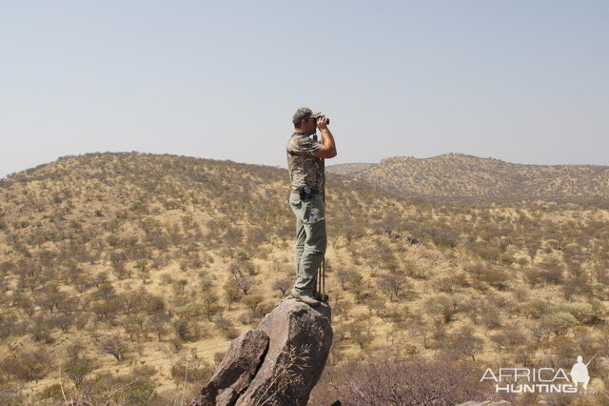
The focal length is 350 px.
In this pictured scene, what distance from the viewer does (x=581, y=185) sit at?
63.9 m

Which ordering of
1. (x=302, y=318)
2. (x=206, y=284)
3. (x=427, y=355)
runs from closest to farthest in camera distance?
(x=302, y=318) < (x=427, y=355) < (x=206, y=284)

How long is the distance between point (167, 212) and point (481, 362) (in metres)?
27.4

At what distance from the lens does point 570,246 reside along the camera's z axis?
20.0m

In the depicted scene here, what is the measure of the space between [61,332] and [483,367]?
14797mm

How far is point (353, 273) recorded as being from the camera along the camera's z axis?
55.5 ft

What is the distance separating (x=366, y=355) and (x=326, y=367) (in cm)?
157

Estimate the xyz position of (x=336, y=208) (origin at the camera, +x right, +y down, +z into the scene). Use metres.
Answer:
(2.93, 0.48, 31.95)

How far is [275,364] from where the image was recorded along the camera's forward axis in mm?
4238

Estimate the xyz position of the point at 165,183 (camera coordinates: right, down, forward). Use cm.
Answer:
(-1520, -213, 3791)

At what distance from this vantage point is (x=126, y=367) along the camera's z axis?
1100cm

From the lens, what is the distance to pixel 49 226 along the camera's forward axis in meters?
27.6

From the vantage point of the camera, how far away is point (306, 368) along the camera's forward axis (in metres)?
4.43

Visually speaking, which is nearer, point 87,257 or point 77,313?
point 77,313

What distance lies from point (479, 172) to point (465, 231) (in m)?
62.2

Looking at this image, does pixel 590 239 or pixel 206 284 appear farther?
pixel 590 239

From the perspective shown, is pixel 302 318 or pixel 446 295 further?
pixel 446 295

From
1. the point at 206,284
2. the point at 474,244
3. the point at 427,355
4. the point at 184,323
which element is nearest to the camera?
the point at 427,355

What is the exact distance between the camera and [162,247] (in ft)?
76.6

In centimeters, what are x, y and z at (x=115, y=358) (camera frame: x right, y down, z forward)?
(-636, 524, 1170)

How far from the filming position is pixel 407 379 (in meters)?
7.16

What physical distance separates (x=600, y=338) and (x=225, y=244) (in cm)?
1891

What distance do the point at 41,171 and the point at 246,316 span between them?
42092mm
